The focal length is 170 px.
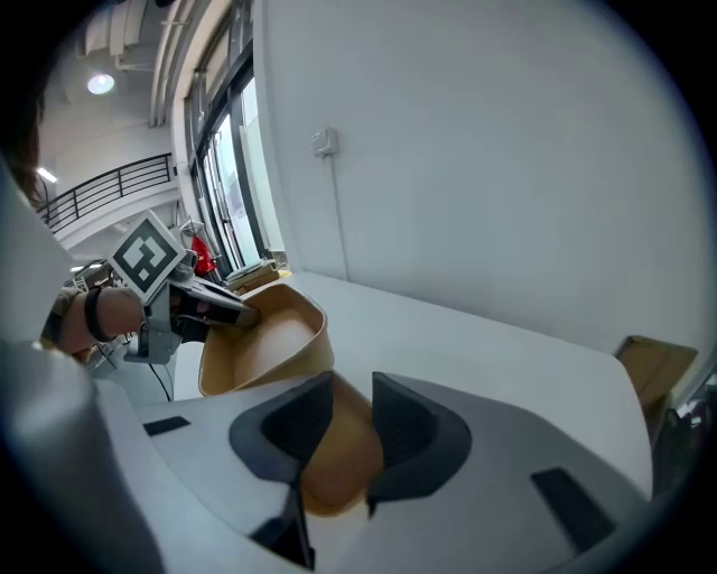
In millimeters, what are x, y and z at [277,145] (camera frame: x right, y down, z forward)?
(-358, -653, 597)

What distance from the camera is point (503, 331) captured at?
296mm

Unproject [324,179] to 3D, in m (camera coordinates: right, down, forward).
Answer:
(-0.117, -0.402, 0.563)

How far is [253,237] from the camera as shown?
1.628m

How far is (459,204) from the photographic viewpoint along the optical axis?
36.7cm

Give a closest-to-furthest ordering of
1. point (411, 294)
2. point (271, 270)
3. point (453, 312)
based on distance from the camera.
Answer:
point (453, 312)
point (411, 294)
point (271, 270)

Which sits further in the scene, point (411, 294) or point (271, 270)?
point (271, 270)

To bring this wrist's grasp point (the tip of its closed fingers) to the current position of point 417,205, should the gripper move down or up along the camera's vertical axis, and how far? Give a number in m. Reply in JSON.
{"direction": "up", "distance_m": 0.283}

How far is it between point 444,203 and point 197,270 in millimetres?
3605

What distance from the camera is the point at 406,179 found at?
1.361ft

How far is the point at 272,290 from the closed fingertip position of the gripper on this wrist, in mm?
159

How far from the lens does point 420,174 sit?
15.22 inches

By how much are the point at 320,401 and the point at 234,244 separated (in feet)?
8.901

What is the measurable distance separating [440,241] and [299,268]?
0.682 m

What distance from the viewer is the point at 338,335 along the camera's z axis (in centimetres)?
38.1

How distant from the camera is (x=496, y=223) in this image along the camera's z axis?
0.333m

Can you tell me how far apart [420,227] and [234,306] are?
1.550 ft

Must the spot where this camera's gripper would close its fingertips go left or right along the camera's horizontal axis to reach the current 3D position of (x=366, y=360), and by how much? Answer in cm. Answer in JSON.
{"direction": "right", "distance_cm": 2.8}

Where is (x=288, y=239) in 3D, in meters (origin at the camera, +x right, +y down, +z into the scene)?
(-0.338, -0.245, 0.802)

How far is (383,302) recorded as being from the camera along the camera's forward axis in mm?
487

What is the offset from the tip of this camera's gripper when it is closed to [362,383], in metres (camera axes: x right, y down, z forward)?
(0.018, 0.107, 0.153)

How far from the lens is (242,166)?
4.175 ft

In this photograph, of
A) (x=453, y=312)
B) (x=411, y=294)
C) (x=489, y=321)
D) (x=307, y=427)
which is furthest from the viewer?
(x=411, y=294)

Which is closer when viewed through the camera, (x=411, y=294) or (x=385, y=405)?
(x=385, y=405)

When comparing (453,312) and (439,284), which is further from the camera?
(439,284)

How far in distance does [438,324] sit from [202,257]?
349.5 centimetres

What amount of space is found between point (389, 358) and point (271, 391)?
26.8cm
